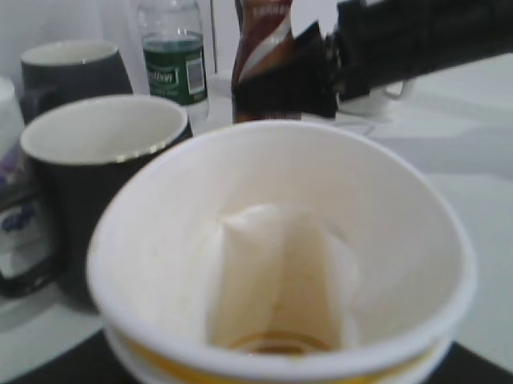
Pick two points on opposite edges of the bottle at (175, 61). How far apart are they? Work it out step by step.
Real span: about 5.3 cm
Endpoints: (146, 64), (203, 59)
Span in the image = sqrt((203 - 146)^2 + (64 - 59)^2) = 57 px
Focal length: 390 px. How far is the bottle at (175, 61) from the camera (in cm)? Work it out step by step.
Depth = focal length * real span / span in the image = 390 * 5.3 / 57 = 36.3 cm
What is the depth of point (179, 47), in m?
0.36
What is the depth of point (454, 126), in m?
0.39
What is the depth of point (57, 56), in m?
0.35
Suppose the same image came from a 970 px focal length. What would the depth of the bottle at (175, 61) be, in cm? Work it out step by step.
Depth = focal length * real span / span in the image = 970 * 5.3 / 57 = 90.2 cm
